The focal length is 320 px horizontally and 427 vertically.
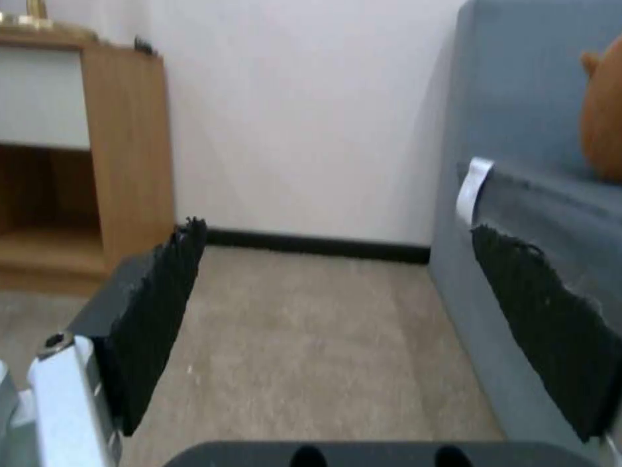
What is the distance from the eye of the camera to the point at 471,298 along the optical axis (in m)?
0.626

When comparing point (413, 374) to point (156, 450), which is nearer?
point (156, 450)

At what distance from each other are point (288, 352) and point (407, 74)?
655 millimetres

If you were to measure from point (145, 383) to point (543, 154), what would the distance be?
898mm

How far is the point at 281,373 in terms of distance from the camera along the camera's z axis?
607 mm

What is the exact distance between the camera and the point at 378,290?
2.862 ft

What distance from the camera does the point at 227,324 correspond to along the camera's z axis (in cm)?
71.8

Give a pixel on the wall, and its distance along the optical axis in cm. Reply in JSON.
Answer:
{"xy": [312, 113], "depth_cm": 94.6}

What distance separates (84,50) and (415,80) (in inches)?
31.27

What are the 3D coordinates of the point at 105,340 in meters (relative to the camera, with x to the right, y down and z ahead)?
(-0.045, 0.018, 0.070)

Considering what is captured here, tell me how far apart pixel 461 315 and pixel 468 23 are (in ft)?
1.717

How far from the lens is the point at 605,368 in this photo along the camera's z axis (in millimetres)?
70

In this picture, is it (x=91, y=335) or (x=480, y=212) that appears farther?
(x=480, y=212)

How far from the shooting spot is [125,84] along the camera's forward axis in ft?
2.514

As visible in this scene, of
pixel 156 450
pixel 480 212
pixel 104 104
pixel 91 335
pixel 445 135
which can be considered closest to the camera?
pixel 91 335

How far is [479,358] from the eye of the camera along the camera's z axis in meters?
0.581

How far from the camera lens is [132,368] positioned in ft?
0.252

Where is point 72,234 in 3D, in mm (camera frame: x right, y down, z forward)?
(-655, 1, 882)
